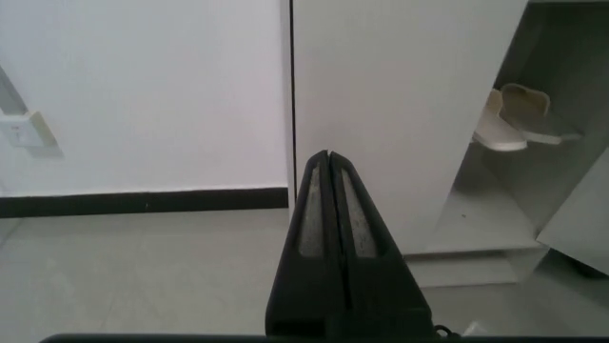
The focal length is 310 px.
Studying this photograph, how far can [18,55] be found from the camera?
568mm

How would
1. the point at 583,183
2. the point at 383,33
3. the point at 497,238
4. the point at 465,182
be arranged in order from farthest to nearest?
the point at 465,182, the point at 497,238, the point at 583,183, the point at 383,33

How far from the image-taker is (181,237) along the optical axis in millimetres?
764

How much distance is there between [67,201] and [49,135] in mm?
197

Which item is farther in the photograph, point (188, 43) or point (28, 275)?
point (28, 275)

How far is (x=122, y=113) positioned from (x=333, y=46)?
0.53m

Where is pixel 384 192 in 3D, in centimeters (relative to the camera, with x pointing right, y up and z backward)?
(11.9, -2.7, -46.7)

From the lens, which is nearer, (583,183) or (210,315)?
(583,183)

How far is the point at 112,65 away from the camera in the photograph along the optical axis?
587 millimetres

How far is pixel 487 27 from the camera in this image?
1.061 ft

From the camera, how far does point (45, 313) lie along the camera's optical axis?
62.7cm

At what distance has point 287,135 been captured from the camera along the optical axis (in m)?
0.38

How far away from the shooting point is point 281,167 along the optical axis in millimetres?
762

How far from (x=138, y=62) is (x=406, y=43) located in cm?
50.0

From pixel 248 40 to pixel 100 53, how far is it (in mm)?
275

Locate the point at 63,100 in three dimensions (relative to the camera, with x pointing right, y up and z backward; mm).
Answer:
(-486, 149, -625)

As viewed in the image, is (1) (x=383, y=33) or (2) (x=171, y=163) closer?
(1) (x=383, y=33)

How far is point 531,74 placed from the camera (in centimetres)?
61.0

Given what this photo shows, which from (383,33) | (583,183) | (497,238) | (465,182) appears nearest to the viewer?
(383,33)

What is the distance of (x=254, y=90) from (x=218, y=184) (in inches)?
10.59

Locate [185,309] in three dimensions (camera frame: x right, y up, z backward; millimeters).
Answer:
(-242, -272, -629)

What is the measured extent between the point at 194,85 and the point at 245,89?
9.9cm

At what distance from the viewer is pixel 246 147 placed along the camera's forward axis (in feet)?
2.37
